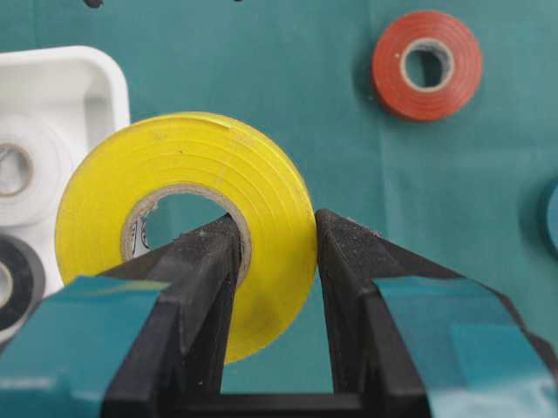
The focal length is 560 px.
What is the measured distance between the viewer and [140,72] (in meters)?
0.404

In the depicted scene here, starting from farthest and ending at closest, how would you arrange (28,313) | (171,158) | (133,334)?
(28,313)
(171,158)
(133,334)

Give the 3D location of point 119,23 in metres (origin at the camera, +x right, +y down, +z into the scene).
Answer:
(-0.110, -0.133, 0.405)

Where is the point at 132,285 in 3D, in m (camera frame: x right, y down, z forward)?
(-0.023, 0.013, 0.093)

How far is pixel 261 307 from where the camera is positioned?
154 mm

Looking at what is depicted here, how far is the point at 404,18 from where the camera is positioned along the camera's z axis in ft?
1.248

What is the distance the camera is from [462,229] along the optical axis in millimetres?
395

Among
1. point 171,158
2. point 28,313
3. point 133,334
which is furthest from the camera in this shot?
point 28,313

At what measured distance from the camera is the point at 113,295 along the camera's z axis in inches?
3.41

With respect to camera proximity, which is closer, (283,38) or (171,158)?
(171,158)

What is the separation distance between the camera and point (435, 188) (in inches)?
15.60

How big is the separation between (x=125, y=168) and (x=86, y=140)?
0.277 meters

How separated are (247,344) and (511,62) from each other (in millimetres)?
331

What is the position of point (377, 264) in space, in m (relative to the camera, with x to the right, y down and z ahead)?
(0.022, 0.012, 0.111)

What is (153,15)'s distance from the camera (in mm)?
404

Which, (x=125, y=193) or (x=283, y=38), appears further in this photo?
(x=283, y=38)

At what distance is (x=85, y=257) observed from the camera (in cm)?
15.0

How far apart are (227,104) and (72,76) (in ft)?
0.353

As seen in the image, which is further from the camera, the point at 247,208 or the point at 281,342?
the point at 281,342

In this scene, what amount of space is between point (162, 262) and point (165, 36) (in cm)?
32.7

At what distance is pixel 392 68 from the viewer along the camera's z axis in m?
0.380

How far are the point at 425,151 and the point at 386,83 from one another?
0.057 m

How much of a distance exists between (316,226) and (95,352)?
0.300ft
